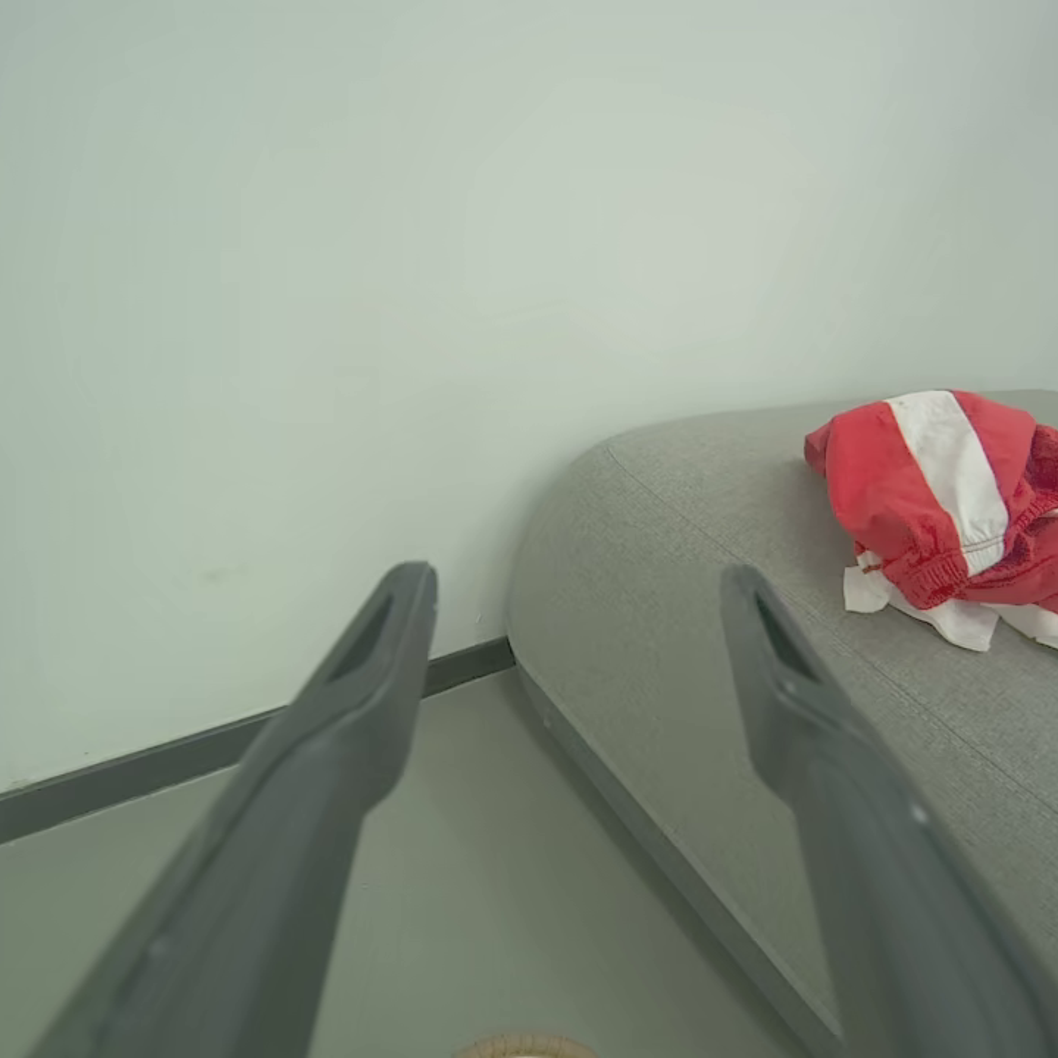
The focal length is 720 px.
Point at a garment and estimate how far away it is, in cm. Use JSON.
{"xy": [989, 526], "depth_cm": 35.2}
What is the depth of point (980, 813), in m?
0.380
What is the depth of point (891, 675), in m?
0.424
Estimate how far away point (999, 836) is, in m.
0.373
